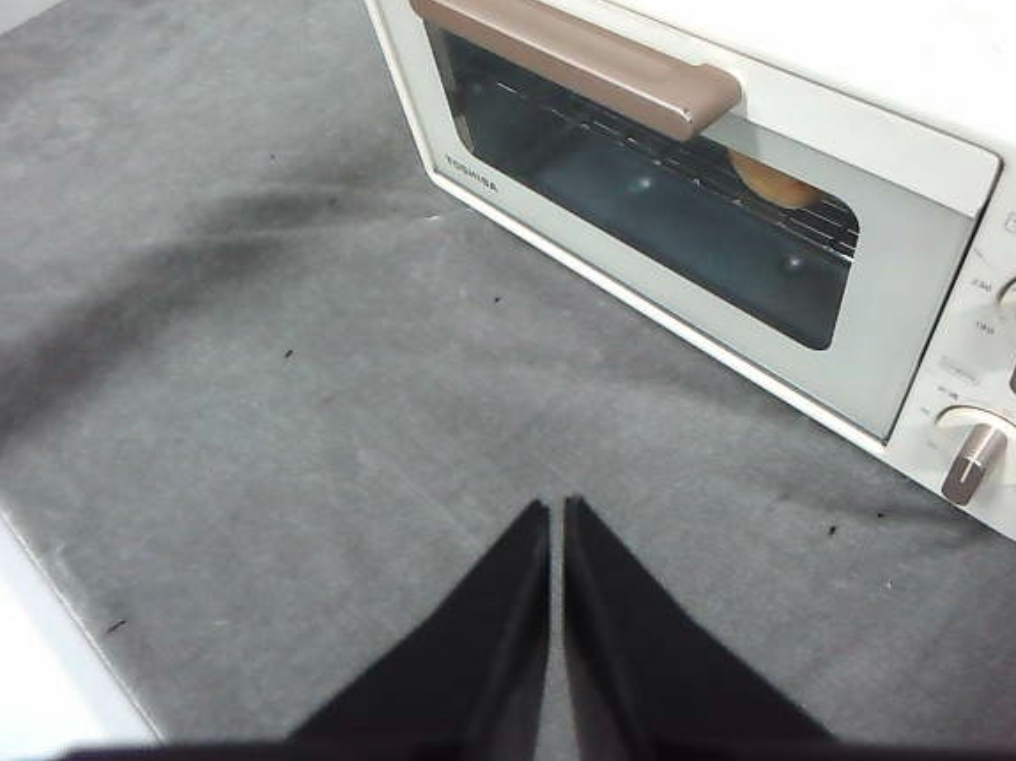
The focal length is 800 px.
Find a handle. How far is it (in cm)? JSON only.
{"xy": [669, 96], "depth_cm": 25.3}
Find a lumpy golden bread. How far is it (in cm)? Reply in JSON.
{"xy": [783, 190], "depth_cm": 29.7}
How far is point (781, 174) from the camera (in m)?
0.294
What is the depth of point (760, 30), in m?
0.247
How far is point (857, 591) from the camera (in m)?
0.343
